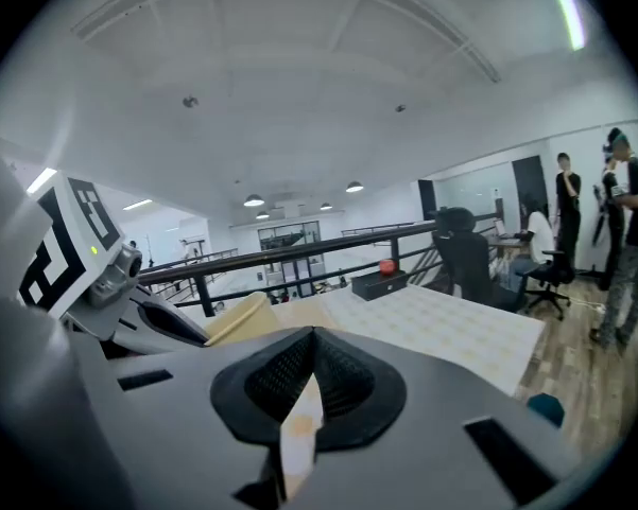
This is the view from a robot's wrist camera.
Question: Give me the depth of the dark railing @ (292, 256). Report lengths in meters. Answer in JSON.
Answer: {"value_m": 0.99}

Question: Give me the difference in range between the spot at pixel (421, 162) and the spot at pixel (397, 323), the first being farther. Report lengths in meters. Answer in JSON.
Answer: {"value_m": 2.84}

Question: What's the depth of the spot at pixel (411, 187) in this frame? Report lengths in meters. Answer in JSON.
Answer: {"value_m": 4.38}

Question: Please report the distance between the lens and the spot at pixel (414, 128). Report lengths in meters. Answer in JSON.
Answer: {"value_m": 3.02}

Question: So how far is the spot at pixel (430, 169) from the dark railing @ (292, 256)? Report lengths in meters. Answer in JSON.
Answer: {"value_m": 4.22}

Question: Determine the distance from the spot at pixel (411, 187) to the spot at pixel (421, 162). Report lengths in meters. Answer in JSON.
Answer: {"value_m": 1.12}

